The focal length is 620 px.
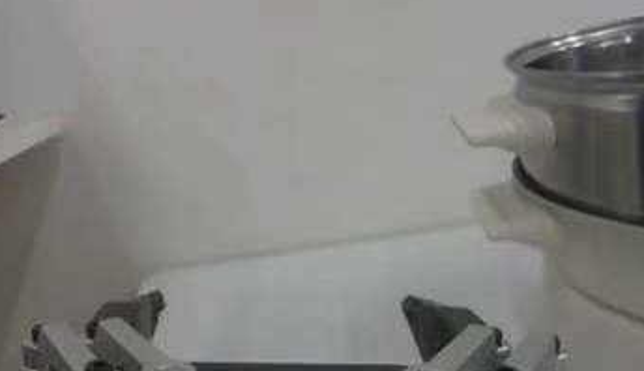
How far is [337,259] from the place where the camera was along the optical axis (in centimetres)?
69.3

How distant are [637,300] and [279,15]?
0.467m

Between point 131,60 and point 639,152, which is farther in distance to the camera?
point 131,60

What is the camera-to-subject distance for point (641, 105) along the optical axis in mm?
286

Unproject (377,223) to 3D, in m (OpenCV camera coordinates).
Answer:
(0.062, 0.044, 0.729)

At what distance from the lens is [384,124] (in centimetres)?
69.9

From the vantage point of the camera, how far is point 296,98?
0.693 metres

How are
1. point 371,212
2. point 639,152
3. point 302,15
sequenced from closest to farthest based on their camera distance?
1. point 639,152
2. point 302,15
3. point 371,212

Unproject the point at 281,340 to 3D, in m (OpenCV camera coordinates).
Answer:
(-0.038, 0.138, 0.560)

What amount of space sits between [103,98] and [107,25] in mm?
85

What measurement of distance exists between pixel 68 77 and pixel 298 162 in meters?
0.289

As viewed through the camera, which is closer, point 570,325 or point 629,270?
point 629,270

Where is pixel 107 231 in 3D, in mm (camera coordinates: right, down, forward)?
(-266, 57, 744)

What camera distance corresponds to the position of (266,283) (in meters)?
0.667

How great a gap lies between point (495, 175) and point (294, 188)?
22.5cm

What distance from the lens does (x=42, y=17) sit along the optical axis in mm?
677

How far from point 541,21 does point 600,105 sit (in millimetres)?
397

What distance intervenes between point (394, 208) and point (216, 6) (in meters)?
0.305

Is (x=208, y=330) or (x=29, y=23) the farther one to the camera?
(x=29, y=23)

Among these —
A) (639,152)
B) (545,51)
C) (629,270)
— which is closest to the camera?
(639,152)

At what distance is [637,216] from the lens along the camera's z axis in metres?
0.306

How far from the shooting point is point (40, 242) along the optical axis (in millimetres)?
751

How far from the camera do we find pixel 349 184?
71.8 cm
